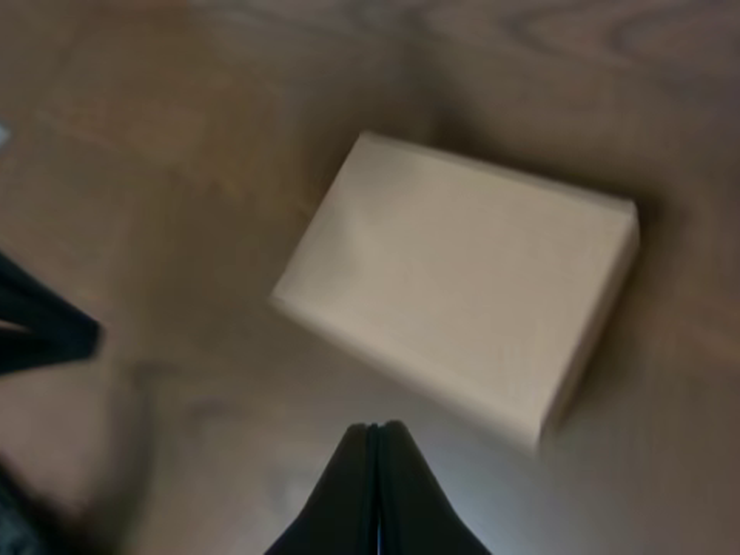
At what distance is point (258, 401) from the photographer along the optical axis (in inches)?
17.95

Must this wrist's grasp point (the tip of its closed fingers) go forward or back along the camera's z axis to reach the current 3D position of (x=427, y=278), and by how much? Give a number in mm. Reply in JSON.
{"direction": "forward", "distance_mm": 216}

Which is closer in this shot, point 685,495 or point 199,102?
point 685,495

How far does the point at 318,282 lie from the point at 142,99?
508 mm

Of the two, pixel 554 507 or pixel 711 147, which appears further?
pixel 711 147

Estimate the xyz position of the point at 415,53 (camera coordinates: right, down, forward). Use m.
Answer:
(0.047, -0.230, 0.508)

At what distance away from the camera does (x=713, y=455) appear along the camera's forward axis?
0.305 m

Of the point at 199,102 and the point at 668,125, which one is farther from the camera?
the point at 199,102

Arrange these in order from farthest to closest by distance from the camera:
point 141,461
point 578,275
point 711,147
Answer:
point 141,461
point 711,147
point 578,275

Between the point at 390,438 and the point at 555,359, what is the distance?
20.7 centimetres

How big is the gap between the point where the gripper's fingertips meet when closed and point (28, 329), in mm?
206

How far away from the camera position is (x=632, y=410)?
331 millimetres

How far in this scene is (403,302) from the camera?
31.1 centimetres

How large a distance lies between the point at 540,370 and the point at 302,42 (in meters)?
0.487

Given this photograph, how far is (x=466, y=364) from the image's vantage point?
28.4 cm

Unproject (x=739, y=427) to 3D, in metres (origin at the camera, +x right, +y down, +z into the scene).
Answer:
(0.229, 0.093, 0.303)

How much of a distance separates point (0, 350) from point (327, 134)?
36.4 cm

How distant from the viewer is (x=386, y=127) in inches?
19.44

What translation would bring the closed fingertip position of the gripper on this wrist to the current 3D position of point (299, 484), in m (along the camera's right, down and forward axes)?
(-0.059, 0.137, 0.319)

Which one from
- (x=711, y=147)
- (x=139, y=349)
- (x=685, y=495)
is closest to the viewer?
(x=685, y=495)

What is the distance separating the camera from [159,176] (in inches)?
24.36

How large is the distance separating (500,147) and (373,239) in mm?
173

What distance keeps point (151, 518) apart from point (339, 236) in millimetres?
332

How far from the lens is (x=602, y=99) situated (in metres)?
0.408

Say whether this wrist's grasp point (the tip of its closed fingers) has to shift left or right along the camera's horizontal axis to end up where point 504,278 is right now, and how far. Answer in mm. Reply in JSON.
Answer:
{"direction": "right", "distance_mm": 77}

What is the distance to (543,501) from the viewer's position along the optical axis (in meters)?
0.336

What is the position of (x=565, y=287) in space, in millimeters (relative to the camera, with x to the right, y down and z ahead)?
(108, 6, 275)
